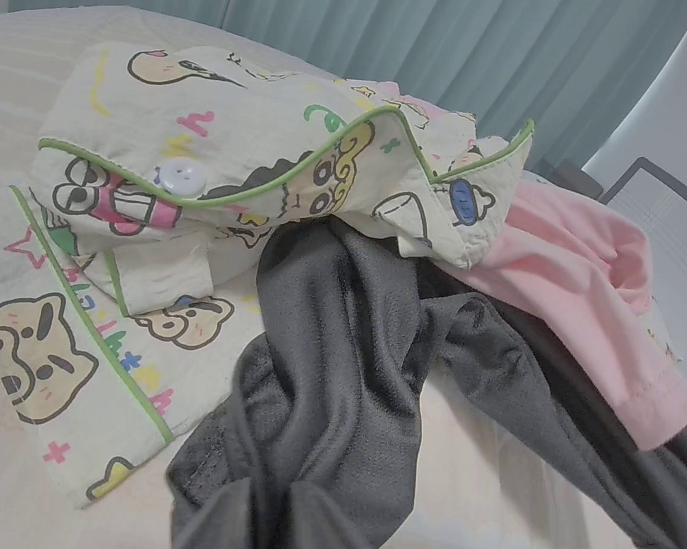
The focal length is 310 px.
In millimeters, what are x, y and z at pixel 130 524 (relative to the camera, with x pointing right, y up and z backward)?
(-59, -72, -57)

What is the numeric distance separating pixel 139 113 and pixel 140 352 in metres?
0.086

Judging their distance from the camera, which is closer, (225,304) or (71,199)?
(71,199)

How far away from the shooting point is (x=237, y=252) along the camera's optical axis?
0.126m

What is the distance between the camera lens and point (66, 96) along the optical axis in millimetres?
81

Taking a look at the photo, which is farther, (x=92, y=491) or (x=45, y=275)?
(x=45, y=275)

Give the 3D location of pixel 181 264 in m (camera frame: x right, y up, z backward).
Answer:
(-0.061, 0.005, -0.108)

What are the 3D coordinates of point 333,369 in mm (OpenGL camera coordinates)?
(-3, -35, -113)

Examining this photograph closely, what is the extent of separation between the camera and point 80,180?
0.255 feet

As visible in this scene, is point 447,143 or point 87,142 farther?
point 447,143

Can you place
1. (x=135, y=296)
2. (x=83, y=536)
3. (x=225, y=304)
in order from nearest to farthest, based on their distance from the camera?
(x=83, y=536) < (x=135, y=296) < (x=225, y=304)

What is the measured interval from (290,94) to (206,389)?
0.396 ft

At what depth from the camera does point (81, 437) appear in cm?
6.5

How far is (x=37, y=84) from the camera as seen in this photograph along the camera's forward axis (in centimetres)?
19.0

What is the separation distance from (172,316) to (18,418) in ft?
0.227

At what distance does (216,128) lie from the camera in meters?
0.095

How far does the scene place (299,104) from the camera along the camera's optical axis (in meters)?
0.112

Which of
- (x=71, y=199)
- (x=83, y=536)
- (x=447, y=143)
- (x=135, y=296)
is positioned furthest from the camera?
(x=447, y=143)

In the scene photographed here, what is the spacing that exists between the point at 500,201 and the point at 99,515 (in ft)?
0.612

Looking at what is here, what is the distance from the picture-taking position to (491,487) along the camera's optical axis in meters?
0.140

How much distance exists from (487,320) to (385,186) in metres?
0.075

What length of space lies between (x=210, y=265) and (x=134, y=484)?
8.6 centimetres

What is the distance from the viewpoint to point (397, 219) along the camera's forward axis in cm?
14.0
